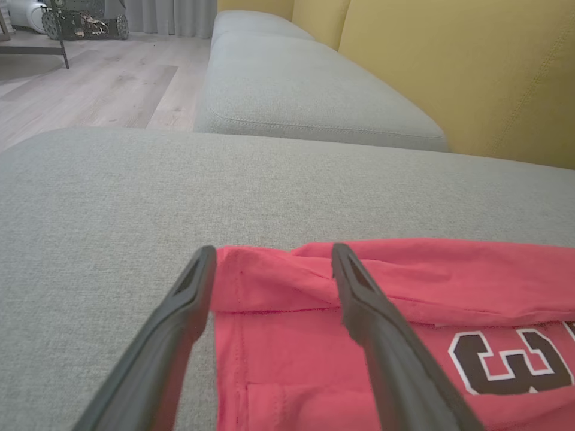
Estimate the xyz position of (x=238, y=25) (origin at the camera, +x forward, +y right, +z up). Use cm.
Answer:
(157.9, -26.2, 102.0)

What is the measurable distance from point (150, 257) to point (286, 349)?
11.5 cm

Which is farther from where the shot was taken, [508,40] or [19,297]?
[508,40]

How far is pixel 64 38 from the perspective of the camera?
7.706ft

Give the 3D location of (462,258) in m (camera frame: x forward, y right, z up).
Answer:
(0.229, 0.134, -0.034)

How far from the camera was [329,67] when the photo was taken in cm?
90.8

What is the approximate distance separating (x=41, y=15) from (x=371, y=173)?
3.356 metres

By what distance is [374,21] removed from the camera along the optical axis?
1.131m

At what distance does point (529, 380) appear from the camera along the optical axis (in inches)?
6.79

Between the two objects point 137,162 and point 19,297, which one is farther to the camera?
point 137,162

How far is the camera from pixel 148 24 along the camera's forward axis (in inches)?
120.65

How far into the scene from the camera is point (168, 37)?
3017 mm

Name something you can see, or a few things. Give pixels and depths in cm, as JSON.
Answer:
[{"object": "garment", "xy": [427, 316], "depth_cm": 18.7}]

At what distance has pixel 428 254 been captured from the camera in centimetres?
22.5

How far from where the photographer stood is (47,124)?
3.719ft

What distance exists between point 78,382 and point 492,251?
11.38 inches

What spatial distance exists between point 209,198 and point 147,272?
0.095 m

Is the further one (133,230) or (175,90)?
(175,90)
